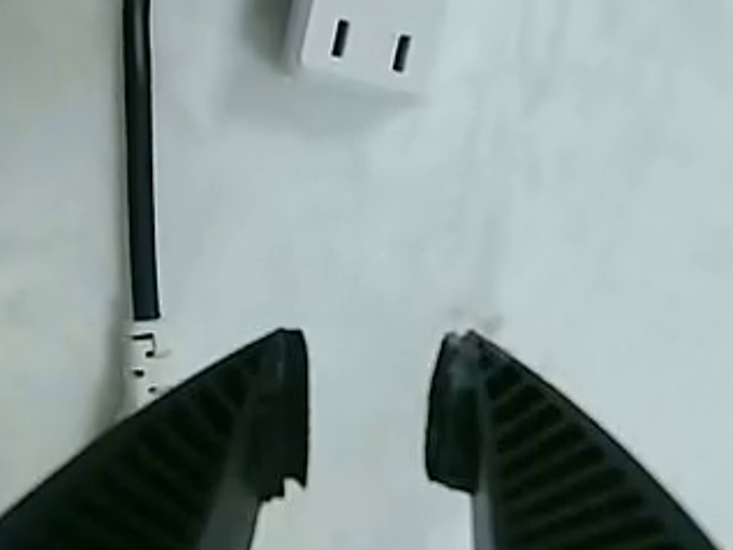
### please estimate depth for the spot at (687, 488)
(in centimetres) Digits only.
24.1

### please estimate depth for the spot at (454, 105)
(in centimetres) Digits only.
21.8

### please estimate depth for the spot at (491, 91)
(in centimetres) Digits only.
21.9

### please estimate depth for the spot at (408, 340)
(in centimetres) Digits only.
22.6

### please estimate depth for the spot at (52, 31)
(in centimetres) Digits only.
20.5

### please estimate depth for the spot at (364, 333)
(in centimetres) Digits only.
22.4

